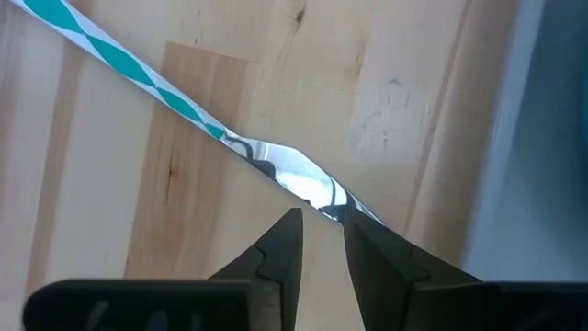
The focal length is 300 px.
Q1. For the fingers to point straight at the knife at (286, 175), how much horizontal and vertical travel is needed?
A1. left by 0.6 inches, up by 0.1 inches

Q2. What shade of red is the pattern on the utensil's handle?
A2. It's green, not red.

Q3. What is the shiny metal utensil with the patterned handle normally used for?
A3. It is a table knife, normally used for cutting or spreading food.

Q4. Along the line the hand is pointing, how far ahead of the fingertips does the knife at (286, 175) lie?
A4. 1.5 inches

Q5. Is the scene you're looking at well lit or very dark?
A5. Well lit.

